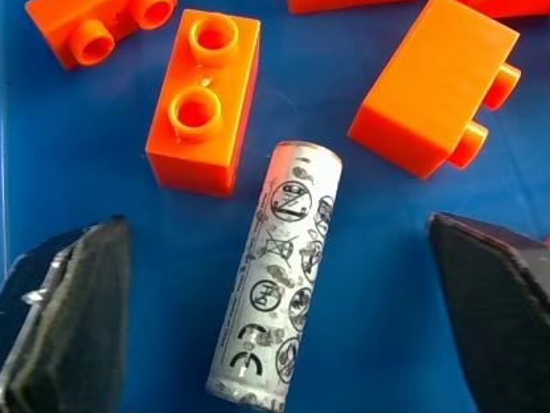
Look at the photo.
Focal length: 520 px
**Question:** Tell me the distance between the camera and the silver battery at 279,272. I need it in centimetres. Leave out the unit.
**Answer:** 9.3

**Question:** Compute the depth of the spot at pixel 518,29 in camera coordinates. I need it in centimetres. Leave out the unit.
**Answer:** 12.7

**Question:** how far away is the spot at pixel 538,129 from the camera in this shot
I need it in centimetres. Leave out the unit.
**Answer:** 12.0

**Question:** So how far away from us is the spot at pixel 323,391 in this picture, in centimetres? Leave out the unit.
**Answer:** 10.3

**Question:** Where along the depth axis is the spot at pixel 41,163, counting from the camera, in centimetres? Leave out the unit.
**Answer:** 10.9

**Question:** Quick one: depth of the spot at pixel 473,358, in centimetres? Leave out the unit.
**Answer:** 9.1

